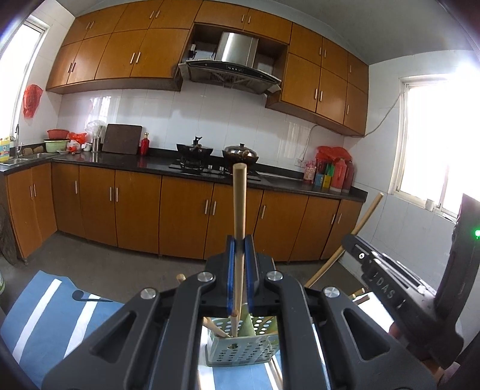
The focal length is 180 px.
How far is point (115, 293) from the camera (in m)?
0.909
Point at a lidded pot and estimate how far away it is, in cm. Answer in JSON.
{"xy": [240, 153], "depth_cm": 149.0}
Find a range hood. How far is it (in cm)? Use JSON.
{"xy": [232, 67], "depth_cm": 120.5}
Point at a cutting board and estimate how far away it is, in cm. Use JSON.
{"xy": [122, 139], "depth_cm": 151.3}
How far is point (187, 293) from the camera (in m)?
0.066
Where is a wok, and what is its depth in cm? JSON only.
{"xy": [194, 149], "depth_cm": 135.0}
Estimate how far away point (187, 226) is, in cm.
137.0
